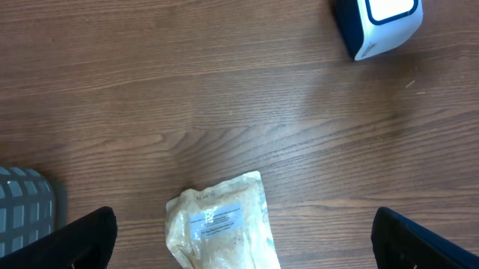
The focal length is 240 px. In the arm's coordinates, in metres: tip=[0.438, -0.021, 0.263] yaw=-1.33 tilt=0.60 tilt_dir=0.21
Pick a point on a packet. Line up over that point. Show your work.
Packet: pixel (218, 230)
Where the gripper would land: (236, 184)
Error right in the picture ≈ -0.024 m
Error up in the picture ≈ -0.060 m
Picture right, in the arm's axes = (cos(yaw), sin(yaw)) = (cos(-1.33), sin(-1.33)) = (0.238, -0.971)
Picture up, in the arm's axes = (-sin(yaw), cos(yaw)) = (0.971, 0.238)
Move = error right × picture right + error up × picture up = -0.024 × (0.238, -0.971) + (-0.060) × (0.971, 0.238) = (-0.064, 0.009) m
Goal = tip + move = (0.438, -0.021) + (-0.064, 0.009) = (0.374, -0.012) m
Distance to move = √((-0.064)² + 0.009²) = 0.065 m
Lined up before the move (within 0.02 m)? 0.065 ≥ 0.02, so no
